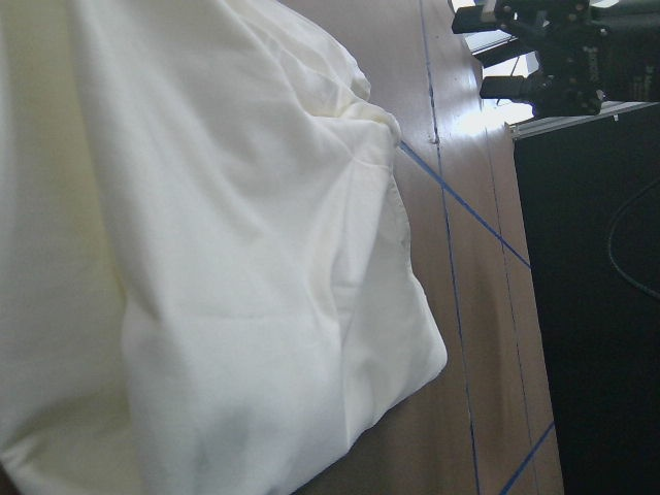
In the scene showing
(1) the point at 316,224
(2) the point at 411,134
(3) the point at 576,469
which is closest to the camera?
(1) the point at 316,224

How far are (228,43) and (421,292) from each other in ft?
0.779

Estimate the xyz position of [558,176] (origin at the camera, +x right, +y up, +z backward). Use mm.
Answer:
(634, 205, -1335)

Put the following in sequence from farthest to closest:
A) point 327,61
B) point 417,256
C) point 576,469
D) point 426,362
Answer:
point 576,469
point 417,256
point 426,362
point 327,61

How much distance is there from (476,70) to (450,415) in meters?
0.807

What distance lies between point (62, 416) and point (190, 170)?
0.098 metres

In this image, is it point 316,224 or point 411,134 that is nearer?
point 316,224

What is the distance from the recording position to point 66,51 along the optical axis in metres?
0.163

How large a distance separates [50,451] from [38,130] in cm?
9.5

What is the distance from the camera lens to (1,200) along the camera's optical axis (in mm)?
133

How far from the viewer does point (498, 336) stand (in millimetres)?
770

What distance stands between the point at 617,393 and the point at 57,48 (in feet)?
4.427

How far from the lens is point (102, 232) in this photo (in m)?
0.163

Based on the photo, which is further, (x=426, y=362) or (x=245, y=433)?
(x=426, y=362)

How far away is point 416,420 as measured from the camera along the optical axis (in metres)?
0.409

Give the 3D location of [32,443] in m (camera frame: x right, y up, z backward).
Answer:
(-0.080, -0.052, -0.128)

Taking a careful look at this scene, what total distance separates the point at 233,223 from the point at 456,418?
398mm

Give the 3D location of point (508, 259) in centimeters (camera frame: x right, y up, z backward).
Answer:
(37.1, -1.9, -99.9)

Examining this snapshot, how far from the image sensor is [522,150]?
4.581 feet

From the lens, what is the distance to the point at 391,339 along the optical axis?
0.330m

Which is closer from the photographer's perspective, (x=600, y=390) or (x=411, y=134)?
(x=411, y=134)

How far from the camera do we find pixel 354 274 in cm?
29.0

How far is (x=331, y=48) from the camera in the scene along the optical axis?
1.060 ft
